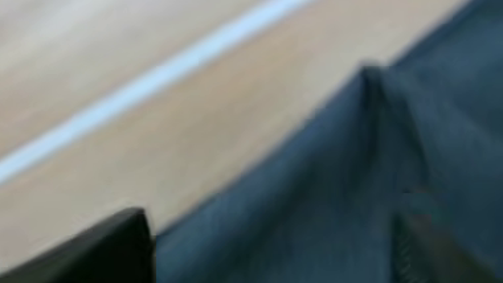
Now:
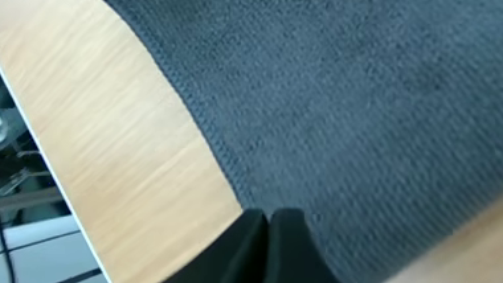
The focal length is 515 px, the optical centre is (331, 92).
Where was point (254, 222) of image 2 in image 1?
on the gripper
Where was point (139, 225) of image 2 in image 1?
out of view
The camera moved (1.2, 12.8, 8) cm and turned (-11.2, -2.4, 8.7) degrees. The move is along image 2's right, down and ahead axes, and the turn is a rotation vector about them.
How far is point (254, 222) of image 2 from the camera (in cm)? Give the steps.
Match in image 1: it moves with the camera, so can't triangulate
Depth: about 10.4 cm
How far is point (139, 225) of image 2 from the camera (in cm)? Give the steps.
Match in image 1: out of view, so can't triangulate
Depth: about 19.2 cm
